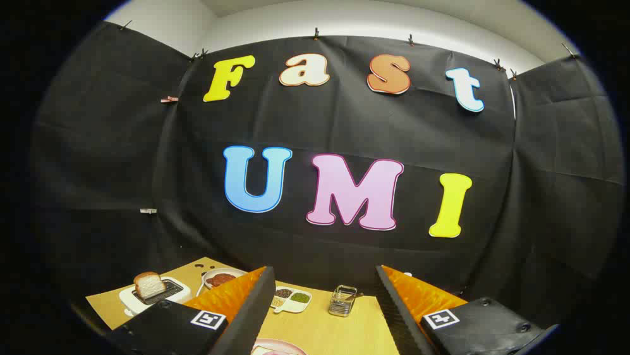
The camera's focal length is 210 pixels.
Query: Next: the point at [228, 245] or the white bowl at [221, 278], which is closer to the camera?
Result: The white bowl at [221, 278]
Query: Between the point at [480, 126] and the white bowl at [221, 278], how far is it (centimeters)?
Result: 132.9 centimetres
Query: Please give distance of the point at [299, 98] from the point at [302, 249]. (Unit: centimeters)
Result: 72.5 centimetres
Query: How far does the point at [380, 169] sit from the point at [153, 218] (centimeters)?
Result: 120.2 centimetres
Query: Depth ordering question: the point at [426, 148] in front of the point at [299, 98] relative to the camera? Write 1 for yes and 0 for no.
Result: 1
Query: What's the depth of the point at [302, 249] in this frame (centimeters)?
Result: 79.2 centimetres
